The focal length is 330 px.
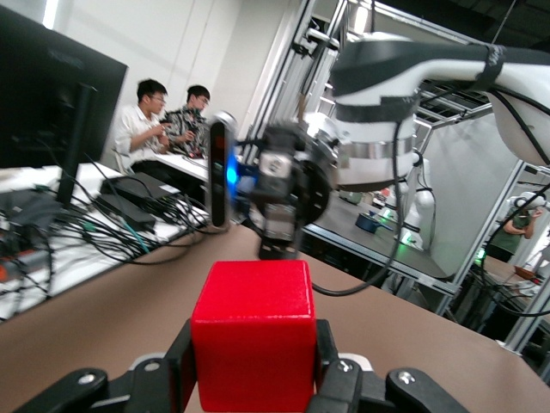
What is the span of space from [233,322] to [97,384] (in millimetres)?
46

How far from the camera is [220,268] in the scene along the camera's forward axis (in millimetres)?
155

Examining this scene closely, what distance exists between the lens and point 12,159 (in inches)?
28.85

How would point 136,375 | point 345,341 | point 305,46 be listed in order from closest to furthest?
1. point 136,375
2. point 345,341
3. point 305,46

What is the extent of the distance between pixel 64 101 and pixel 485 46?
880 mm

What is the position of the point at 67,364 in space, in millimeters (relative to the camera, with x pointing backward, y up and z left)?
(-458, -214, 292)

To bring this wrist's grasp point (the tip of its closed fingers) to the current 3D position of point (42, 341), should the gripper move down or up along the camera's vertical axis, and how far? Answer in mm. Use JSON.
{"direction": "down", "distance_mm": 127}

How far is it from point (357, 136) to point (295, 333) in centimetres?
30.5

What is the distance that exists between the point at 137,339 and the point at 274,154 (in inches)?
16.24

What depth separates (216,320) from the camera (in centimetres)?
12.0

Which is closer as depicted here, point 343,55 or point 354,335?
point 343,55

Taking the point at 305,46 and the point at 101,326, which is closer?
the point at 101,326

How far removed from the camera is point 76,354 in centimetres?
47.9

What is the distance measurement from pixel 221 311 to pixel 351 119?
0.31 m

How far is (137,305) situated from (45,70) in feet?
1.83

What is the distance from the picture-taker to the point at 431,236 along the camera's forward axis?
2.43m

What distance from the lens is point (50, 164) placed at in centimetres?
84.4

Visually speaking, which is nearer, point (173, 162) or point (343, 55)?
point (343, 55)

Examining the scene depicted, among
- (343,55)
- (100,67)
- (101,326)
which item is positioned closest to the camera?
(343,55)

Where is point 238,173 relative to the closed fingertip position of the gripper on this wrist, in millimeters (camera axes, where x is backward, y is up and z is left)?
(-187, 101, 31)

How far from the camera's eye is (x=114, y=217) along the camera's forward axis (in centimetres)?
91.7

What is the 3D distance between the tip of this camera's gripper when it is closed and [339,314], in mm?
826

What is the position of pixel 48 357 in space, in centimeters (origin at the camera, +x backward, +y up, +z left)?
(-45.7, -20.4, 31.7)

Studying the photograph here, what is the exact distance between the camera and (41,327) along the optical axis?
49.9 centimetres

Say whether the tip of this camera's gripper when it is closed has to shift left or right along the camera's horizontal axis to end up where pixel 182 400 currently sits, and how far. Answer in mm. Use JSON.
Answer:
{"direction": "left", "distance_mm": 26}

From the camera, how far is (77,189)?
101.4 cm

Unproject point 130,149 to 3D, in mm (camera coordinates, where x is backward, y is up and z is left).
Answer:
(-2601, 477, 1158)
